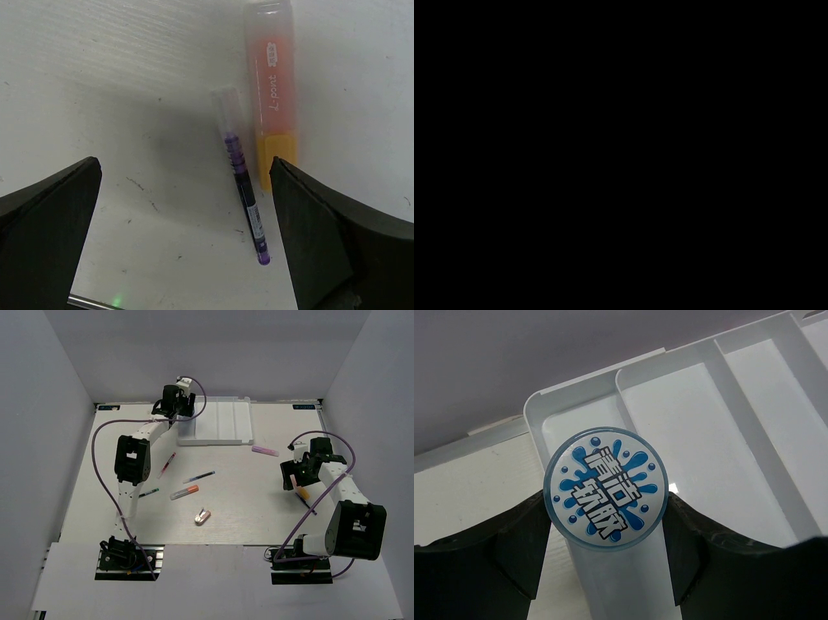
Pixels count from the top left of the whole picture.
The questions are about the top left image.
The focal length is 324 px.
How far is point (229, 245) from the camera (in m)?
0.248
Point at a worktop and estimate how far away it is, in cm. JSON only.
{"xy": [58, 25], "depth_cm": 18.2}
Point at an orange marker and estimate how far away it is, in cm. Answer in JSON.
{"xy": [272, 83], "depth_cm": 17.8}
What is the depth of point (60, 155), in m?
0.222
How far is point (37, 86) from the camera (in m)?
0.200
